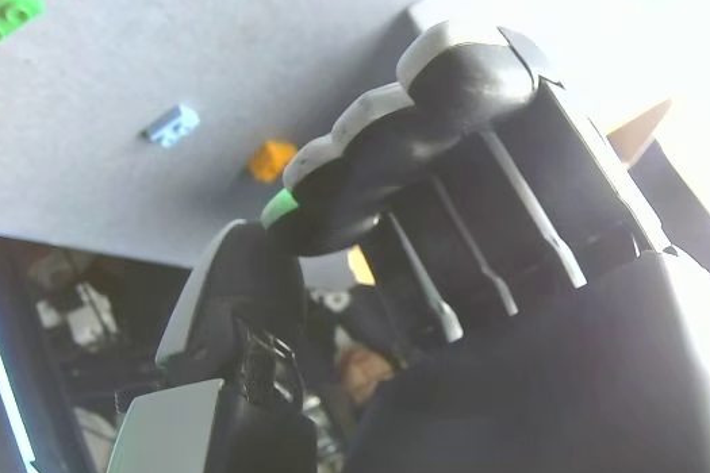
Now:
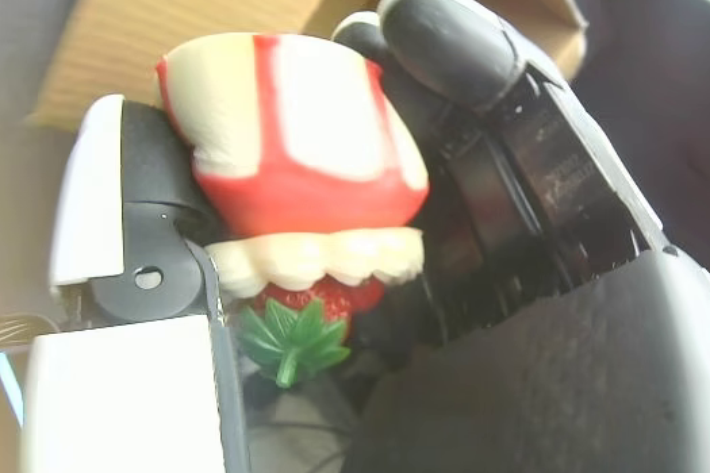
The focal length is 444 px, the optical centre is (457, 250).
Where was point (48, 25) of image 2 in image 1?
[362, 37]
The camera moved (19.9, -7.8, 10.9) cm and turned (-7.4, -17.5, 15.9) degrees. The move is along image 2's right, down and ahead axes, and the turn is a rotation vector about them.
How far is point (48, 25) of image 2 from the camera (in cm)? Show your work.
Same point in image 1: (362, 37)
Lens distortion: too large to triangulate
Depth by eye ≈ 23.0 cm
